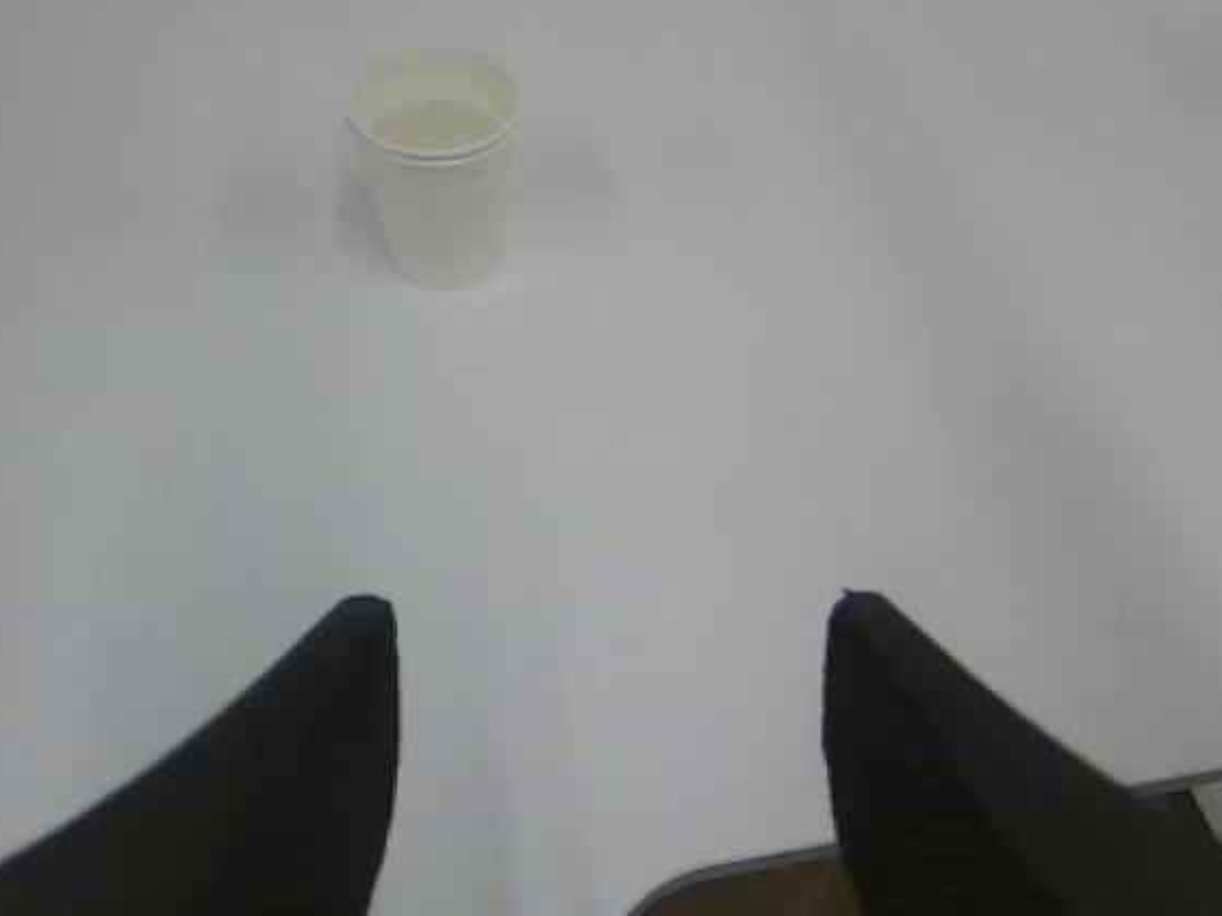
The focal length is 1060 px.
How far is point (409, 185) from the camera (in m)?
0.43
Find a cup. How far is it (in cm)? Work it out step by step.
Pixel: (435, 168)
Edges: (433, 46), (433, 287)
Span in pixels = 287 - 46 = 241 px
True span ≈ 10.1 cm
Depth = focal length × true span / span in pixels = 1060 × 10.1 / 241 = 44.4 cm
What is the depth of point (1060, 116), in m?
0.56
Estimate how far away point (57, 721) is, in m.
0.35
